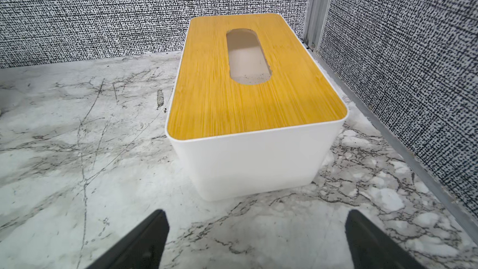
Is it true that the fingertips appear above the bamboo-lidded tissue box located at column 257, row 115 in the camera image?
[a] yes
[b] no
[b]
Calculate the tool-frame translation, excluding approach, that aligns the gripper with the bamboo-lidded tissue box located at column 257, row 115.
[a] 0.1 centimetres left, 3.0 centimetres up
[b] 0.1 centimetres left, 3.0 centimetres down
[a]
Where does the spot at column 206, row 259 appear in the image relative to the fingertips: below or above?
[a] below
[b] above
[a]
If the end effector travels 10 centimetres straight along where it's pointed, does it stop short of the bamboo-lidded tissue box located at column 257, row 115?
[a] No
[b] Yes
[a]
